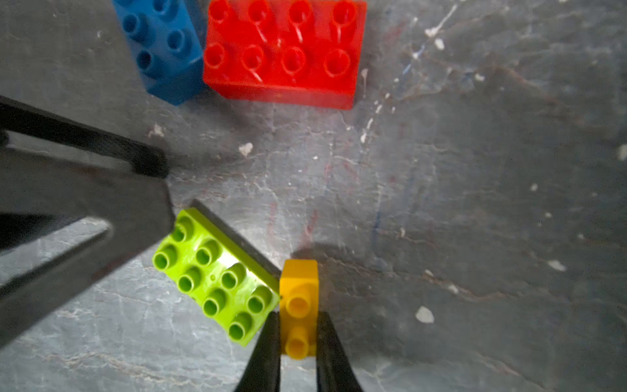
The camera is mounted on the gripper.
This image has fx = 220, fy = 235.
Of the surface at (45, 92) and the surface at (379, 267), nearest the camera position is the surface at (379, 267).
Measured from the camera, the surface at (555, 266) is 87 millimetres away.
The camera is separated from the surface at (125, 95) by 117 millimetres.
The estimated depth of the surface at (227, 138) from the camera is 109 millimetres.
